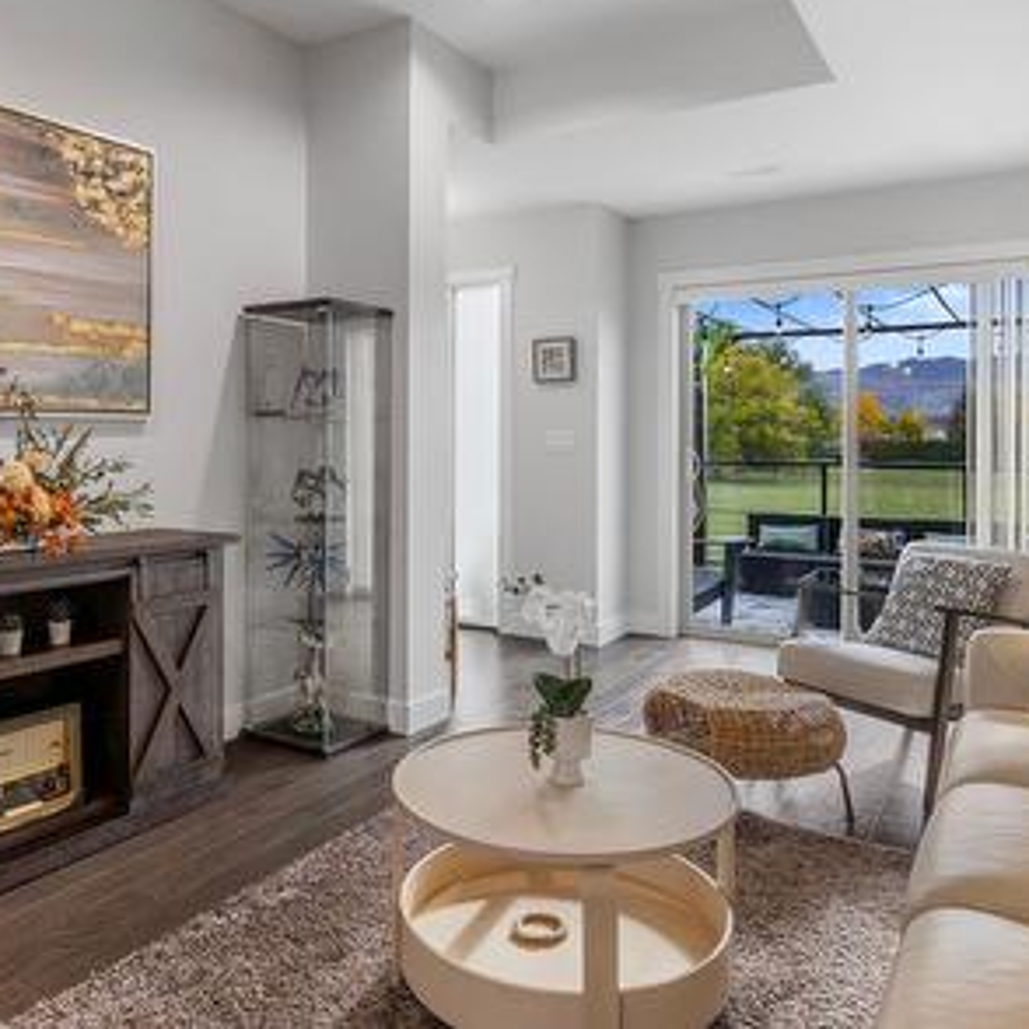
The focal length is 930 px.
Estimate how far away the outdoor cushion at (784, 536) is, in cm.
548.8
